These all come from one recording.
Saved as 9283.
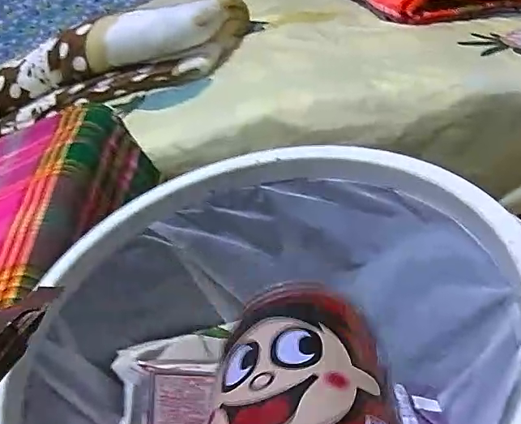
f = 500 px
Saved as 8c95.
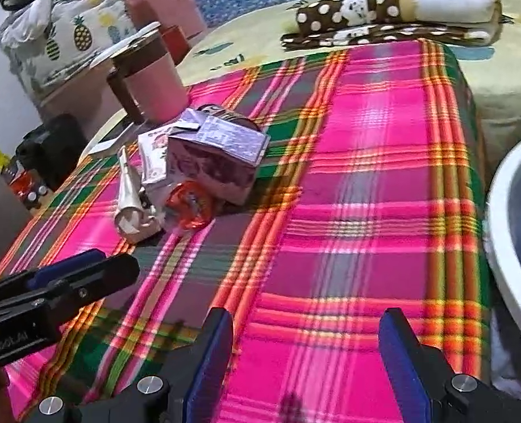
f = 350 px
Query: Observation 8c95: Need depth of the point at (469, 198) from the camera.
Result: 19.6 cm.
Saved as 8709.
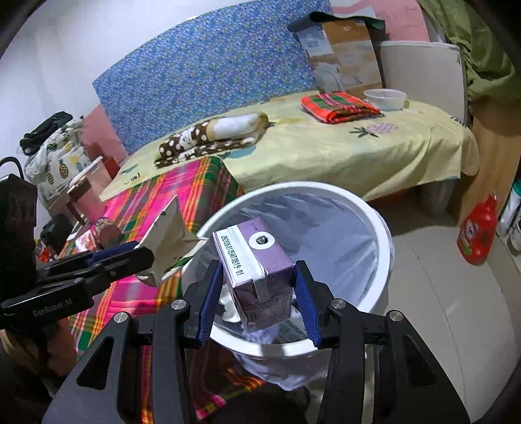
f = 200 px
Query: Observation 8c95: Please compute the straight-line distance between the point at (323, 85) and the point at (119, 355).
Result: That's roughly 35.0 cm.
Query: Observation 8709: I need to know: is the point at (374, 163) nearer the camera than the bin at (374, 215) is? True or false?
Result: False
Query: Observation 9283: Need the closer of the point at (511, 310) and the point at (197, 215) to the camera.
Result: The point at (511, 310), by the look of it.
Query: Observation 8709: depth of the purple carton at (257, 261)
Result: Maybe 10.9 cm.
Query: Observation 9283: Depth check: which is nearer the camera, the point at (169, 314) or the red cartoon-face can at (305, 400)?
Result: Pretty sure it's the red cartoon-face can at (305, 400).
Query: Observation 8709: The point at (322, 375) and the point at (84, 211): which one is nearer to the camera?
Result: The nearer one is the point at (322, 375).
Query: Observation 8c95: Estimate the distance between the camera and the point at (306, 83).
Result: Close to 42.0 cm.
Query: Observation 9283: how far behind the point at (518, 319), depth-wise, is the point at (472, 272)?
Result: 4.1 cm farther.
